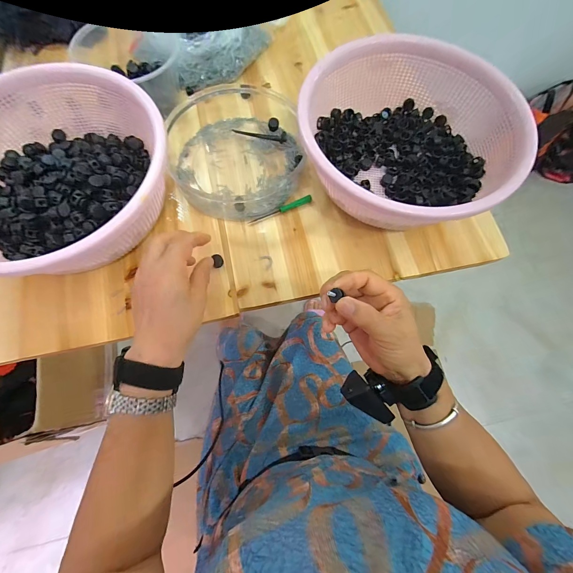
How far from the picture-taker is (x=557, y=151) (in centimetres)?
127.3

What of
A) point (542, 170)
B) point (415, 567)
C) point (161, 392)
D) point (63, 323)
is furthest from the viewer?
point (542, 170)

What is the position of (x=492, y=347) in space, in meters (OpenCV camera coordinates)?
(0.810, 0.239, 1.133)

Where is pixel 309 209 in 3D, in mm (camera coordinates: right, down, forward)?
(33, -112, 418)

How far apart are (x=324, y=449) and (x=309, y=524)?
8.64 inches

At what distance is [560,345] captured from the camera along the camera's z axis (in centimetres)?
118.4

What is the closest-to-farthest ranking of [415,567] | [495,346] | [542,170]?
1. [415,567]
2. [495,346]
3. [542,170]

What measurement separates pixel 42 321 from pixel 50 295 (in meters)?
0.034

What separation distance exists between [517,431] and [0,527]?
1874 millimetres

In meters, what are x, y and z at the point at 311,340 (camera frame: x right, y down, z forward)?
(0.054, 0.117, 0.621)

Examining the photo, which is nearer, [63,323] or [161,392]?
[161,392]

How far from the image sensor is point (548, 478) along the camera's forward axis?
104.0 cm

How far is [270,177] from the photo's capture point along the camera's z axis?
1.406 ft

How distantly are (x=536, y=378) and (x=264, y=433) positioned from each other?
3.766 ft

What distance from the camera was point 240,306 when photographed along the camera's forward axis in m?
0.371

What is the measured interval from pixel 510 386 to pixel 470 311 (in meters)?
0.316

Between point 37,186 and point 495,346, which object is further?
point 495,346

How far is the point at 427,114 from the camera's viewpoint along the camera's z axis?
0.443 m

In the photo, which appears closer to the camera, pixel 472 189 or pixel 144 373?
pixel 144 373

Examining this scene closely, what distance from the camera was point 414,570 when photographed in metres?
0.180

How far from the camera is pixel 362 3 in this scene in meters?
0.566

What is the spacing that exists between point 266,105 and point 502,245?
424mm

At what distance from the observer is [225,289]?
380 mm
